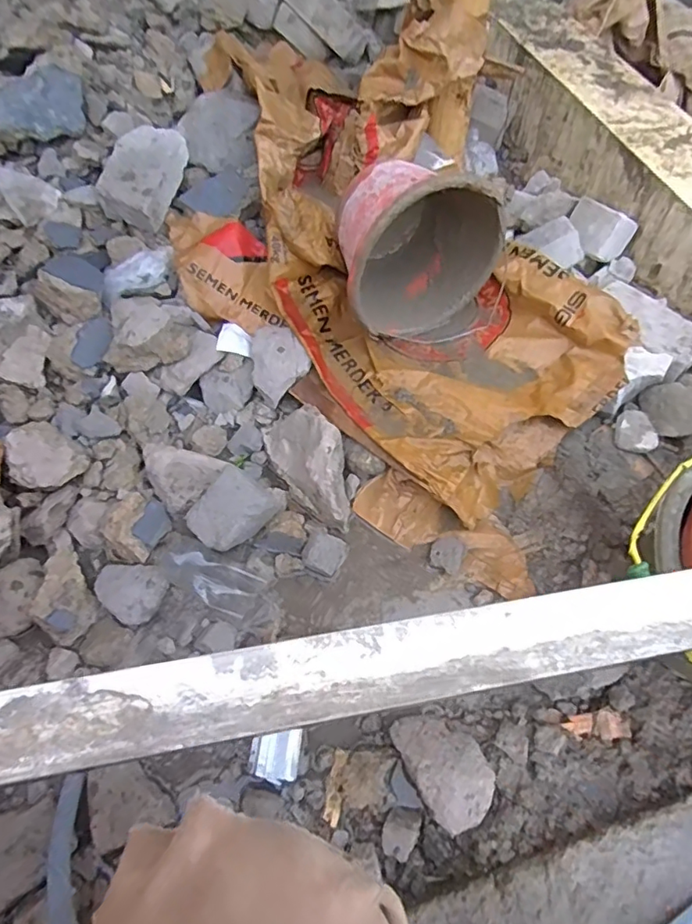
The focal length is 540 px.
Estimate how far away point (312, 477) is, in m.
0.69
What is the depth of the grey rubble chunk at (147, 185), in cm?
89.4
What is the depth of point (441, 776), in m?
0.55
